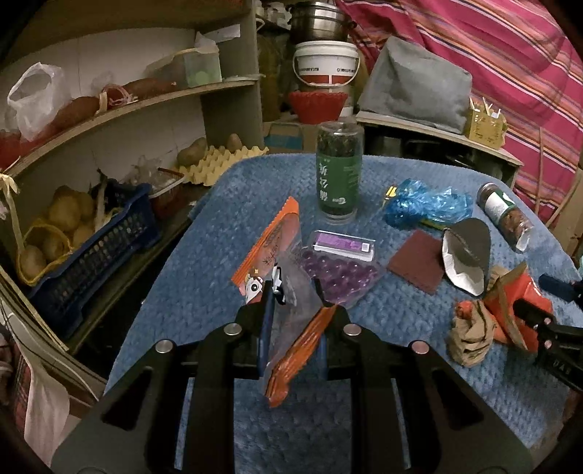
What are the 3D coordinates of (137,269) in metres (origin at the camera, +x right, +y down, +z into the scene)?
(-0.315, 0.076, 0.378)

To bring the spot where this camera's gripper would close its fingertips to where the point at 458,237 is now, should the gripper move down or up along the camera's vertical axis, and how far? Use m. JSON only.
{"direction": "up", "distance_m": 0.030}

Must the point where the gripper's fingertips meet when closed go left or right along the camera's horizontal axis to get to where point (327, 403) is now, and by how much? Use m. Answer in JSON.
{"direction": "right", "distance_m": 0.027}

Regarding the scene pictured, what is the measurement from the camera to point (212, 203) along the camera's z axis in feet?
1.183

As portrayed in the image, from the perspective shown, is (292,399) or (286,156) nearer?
(292,399)

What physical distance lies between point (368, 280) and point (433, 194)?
0.531ft

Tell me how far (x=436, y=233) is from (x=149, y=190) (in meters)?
0.511

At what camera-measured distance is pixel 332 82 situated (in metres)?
0.815

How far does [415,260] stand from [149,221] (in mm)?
488

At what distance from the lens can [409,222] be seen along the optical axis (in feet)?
0.910

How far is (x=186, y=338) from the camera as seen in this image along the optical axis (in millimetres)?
175

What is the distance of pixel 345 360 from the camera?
64 mm

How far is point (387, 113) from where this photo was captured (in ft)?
2.762

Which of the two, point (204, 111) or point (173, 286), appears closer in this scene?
point (173, 286)

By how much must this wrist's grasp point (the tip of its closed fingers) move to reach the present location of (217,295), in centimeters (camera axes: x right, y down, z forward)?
(-7.5, 3.0, 8.4)

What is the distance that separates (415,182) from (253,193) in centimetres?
25.9

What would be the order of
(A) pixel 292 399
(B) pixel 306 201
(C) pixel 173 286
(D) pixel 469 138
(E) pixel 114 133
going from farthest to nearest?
(D) pixel 469 138
(E) pixel 114 133
(B) pixel 306 201
(C) pixel 173 286
(A) pixel 292 399

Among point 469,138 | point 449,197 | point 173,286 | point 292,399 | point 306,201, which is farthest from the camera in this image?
point 469,138

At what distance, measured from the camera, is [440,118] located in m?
0.680

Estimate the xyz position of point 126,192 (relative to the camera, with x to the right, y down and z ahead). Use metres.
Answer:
(-0.379, -0.093, 0.412)

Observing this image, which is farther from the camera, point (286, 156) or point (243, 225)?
point (286, 156)

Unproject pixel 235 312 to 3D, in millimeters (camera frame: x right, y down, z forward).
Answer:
(-52, 75, 200)

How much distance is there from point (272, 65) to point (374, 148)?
0.578 metres

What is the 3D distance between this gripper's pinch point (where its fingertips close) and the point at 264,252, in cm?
2.9

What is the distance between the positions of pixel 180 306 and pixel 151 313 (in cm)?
3.6

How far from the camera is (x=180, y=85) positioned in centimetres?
46.6

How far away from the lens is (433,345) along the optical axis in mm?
155
